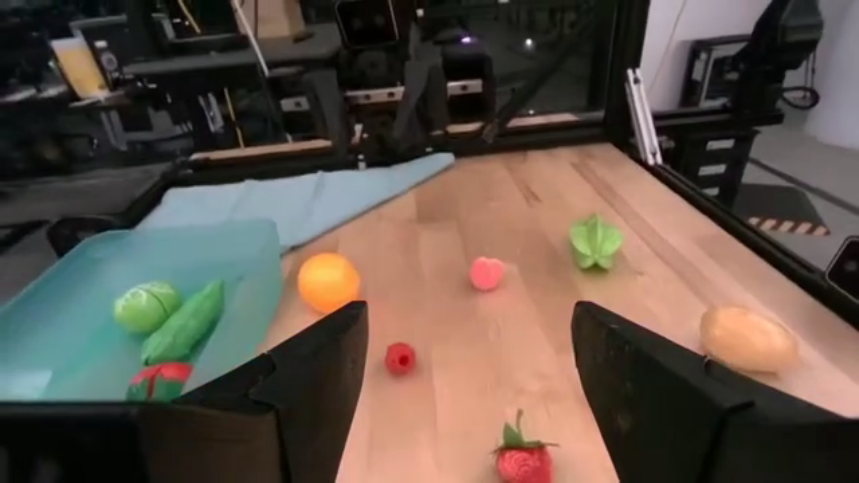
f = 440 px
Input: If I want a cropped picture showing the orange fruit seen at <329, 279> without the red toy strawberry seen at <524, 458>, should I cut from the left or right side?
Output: right
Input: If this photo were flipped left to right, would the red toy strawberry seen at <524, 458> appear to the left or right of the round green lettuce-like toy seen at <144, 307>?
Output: left
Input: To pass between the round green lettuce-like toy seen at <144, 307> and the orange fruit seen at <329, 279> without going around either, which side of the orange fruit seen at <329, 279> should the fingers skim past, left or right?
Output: left
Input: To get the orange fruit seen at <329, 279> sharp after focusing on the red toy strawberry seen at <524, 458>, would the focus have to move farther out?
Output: yes
